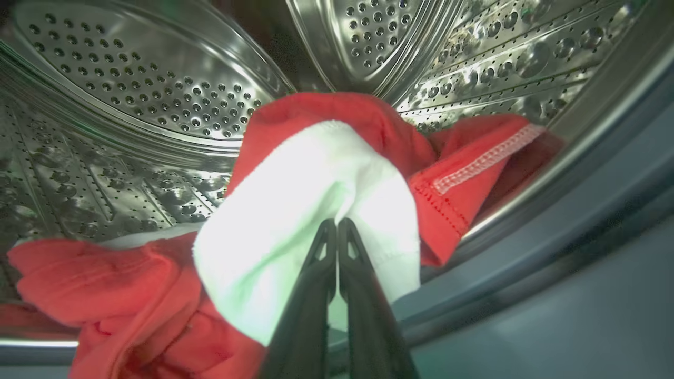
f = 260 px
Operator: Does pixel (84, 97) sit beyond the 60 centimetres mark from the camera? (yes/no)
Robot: No.
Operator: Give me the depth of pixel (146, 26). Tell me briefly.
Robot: Around 23.7 centimetres.
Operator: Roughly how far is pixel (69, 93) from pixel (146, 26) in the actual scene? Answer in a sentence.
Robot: That's roughly 12.2 centimetres.
